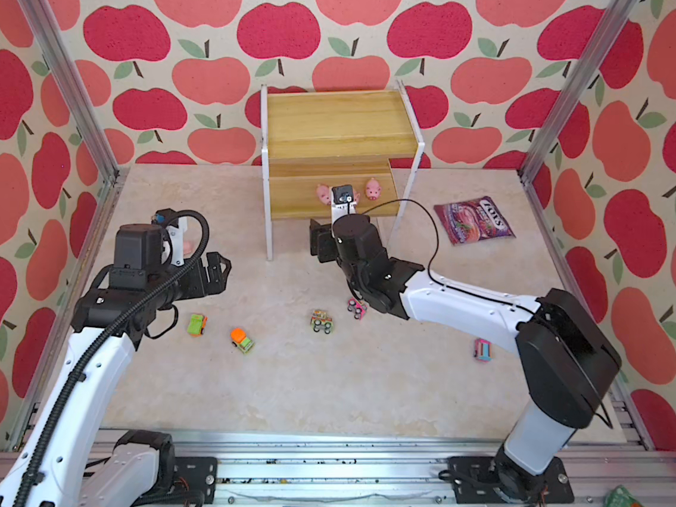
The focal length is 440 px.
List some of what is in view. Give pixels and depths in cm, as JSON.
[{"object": "purple candy bag", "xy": [479, 218], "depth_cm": 108.9}, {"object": "green toy car", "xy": [196, 327], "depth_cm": 91.8}, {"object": "orange green toy truck", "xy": [239, 337], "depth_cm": 89.2}, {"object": "green pink toy bus", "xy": [320, 322], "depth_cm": 91.8}, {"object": "aluminium base rail", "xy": [300, 482], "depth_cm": 76.8}]
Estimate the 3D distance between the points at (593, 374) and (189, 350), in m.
0.706
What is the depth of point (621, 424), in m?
0.827
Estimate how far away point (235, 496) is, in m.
0.743
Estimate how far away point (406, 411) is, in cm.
83.0
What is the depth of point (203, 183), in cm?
120.9
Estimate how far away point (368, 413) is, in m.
0.828
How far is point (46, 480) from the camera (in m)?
0.399
